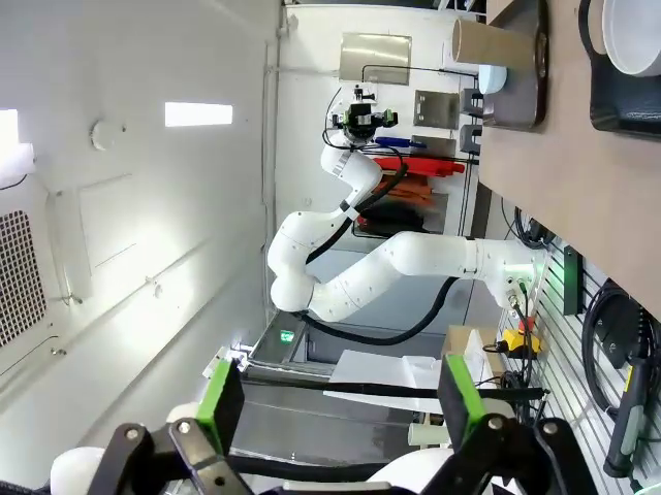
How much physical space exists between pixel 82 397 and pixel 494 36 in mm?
2260

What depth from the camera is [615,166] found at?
345 millimetres

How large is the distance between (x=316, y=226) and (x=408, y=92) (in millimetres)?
3686

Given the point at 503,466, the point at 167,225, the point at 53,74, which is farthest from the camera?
the point at 167,225

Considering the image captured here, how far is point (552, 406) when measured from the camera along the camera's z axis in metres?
0.68

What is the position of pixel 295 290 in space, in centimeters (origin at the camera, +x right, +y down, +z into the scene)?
(-11.1, 9.4, 104.6)

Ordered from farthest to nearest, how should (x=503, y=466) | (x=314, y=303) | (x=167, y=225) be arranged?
(x=167, y=225) → (x=314, y=303) → (x=503, y=466)

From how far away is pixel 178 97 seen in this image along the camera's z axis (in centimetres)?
235.7

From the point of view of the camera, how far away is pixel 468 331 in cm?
294.7

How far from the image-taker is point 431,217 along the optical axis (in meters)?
4.45

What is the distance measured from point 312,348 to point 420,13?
4710mm

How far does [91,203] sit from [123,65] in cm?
81.9

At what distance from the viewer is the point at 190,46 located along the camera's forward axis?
2.37m

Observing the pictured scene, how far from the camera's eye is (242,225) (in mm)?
3925

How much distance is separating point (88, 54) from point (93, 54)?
0.04 meters

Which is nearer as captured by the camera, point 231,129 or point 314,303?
point 314,303

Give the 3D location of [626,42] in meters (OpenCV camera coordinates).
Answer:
(0.271, -0.200, 0.228)

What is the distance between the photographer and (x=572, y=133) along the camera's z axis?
45.2 centimetres

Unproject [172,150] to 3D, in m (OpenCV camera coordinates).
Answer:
(-1.155, -0.763, 2.425)

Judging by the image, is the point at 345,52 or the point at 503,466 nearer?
the point at 503,466

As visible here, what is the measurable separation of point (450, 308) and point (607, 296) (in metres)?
3.98

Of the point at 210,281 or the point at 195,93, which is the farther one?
the point at 210,281

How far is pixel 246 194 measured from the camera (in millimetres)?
3944
